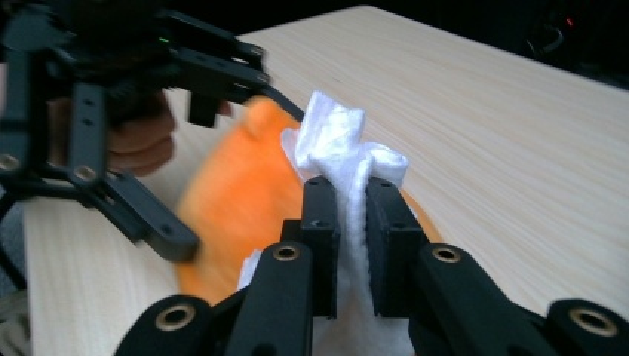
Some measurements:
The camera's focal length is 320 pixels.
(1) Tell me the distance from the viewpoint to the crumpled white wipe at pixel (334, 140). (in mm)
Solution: 119
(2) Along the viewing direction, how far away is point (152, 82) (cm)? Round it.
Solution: 18
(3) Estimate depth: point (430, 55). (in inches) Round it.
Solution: 18
